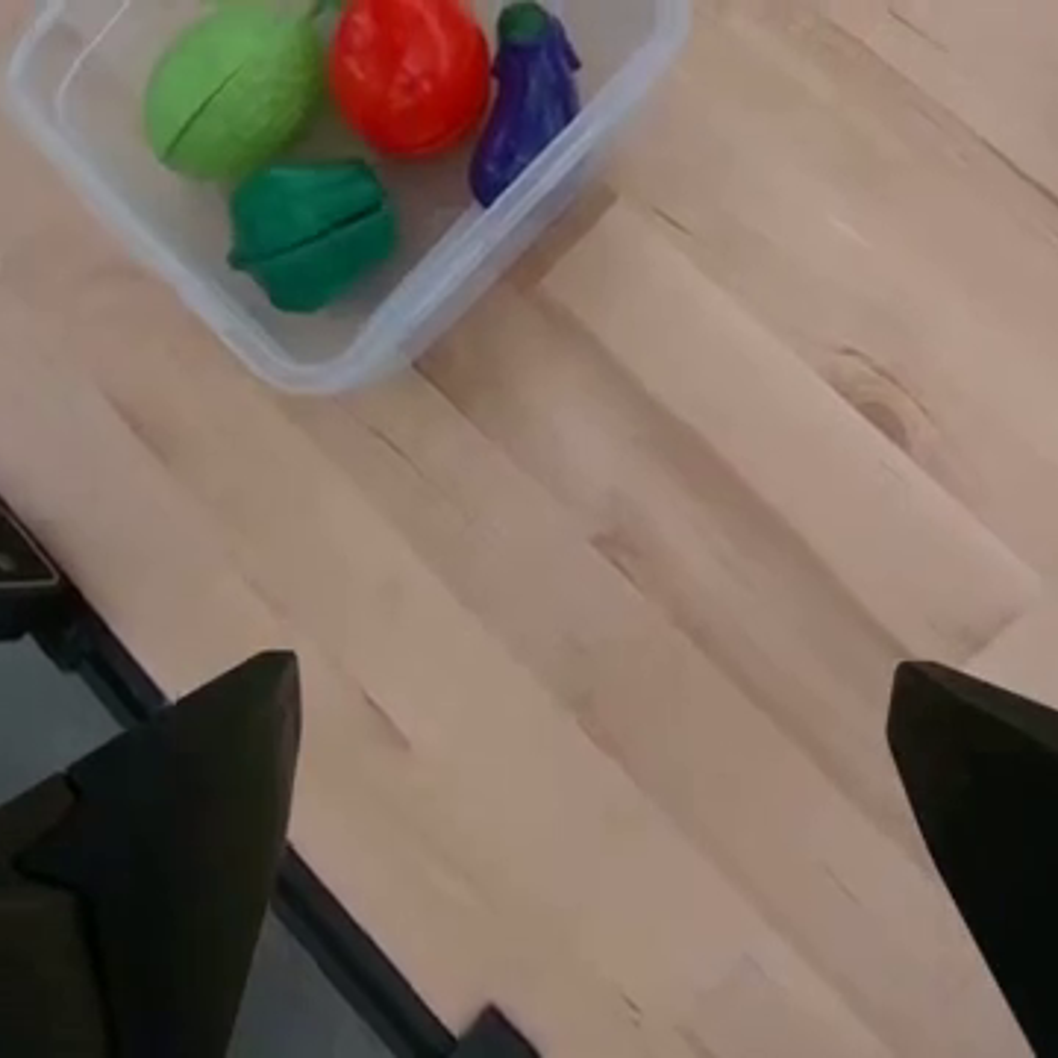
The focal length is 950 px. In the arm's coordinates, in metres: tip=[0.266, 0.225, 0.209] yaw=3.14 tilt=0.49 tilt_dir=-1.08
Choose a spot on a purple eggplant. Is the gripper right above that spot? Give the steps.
Purple eggplant: pixel (536, 63)
Spot straight below the gripper: (693, 634)
Error right in the picture ≈ -0.046 m
Error up in the picture ≈ 0.188 m
Picture right, in the arm's axes = (cos(yaw), sin(yaw)) = (cos(3.14), sin(3.14)) = (-1.000, 0.002)
Picture up, in the arm's axes = (-sin(yaw), cos(yaw)) = (-0.002, -1.000)
Move = error right · picture right + error up · picture up = -0.046 · (-1.000, 0.002) + 0.188 · (-0.002, -1.000) = (0.046, -0.188) m
New position = tip + move = (0.266, 0.225) + (0.046, -0.188) = (0.312, 0.037) m
Distance to move = √(0.046² + (-0.188)²) = 0.194 m
Lined up (within 0.02 m)? 0.194 ≥ 0.02, so no
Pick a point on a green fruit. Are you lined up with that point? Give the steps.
Green fruit: pixel (233, 89)
Spot straight below the gripper: (693, 634)
Error right in the picture ≈ -0.145 m
Error up in the picture ≈ 0.181 m
Picture right, in the arm's axes = (cos(yaw), sin(yaw)) = (cos(3.14), sin(3.14)) = (-1.000, 0.002)
Picture up, in the arm's axes = (-sin(yaw), cos(yaw)) = (-0.002, -1.000)
Move = error right · picture right + error up · picture up = -0.145 · (-1.000, 0.002) + 0.181 · (-0.002, -1.000) = (0.145, -0.181) m
New position = tip + move = (0.266, 0.225) + (0.145, -0.181) = (0.411, 0.044) m
Distance to move = √(0.145² + (-0.181)²) = 0.232 m
Lined up (within 0.02 m)? 0.232 ≥ 0.02, so no
